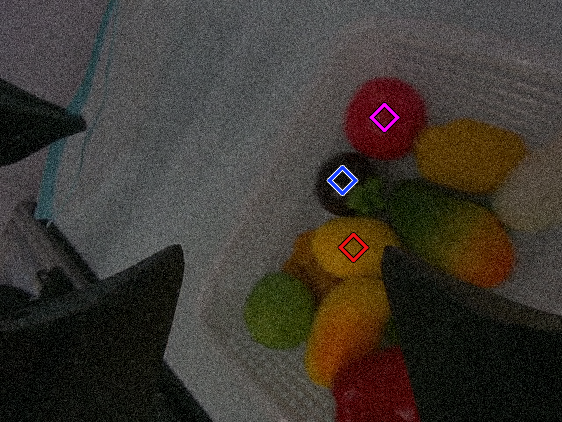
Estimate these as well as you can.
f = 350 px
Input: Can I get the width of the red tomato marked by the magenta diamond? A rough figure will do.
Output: 3 inches
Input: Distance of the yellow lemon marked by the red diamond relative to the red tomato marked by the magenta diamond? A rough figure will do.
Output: 5 inches
